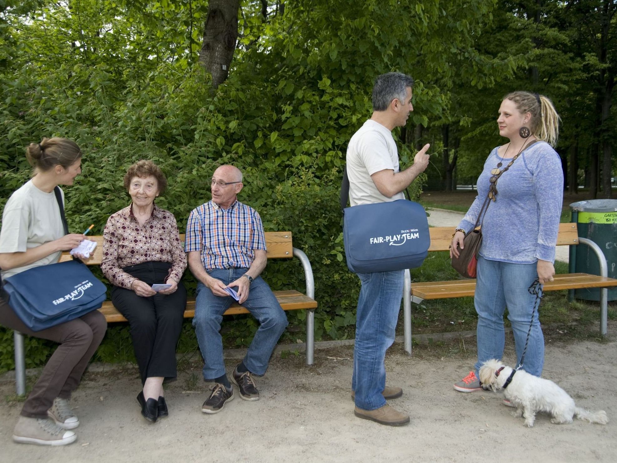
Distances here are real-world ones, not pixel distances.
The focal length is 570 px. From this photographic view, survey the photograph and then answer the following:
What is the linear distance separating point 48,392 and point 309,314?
2.02m

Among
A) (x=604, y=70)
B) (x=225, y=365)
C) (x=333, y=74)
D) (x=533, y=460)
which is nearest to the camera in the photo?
(x=533, y=460)

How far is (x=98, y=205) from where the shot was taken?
4938mm

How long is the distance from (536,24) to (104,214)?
17.4 m

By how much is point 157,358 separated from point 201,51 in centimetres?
518

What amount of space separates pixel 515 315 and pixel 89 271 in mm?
2832

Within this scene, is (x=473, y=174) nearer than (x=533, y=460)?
No

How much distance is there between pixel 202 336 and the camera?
396 centimetres

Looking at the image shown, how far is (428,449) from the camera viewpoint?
3314mm

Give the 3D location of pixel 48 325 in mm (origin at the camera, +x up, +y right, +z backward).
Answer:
(-557, -1547, -3383)

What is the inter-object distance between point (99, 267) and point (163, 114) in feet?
9.01

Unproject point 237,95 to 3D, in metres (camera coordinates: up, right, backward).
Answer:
(1.65, -0.86, -6.91)

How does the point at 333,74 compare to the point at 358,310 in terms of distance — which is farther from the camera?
the point at 333,74

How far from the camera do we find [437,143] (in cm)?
723

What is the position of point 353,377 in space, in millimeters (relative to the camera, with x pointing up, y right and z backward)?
(-1015, 313, -3965)

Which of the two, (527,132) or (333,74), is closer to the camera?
(527,132)

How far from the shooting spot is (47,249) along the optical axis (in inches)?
137

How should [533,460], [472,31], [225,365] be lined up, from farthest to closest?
[472,31], [225,365], [533,460]

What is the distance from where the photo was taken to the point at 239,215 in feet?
14.6

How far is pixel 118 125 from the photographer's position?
600 cm

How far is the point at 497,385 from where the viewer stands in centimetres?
373

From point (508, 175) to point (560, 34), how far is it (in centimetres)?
1706

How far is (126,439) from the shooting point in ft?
11.2
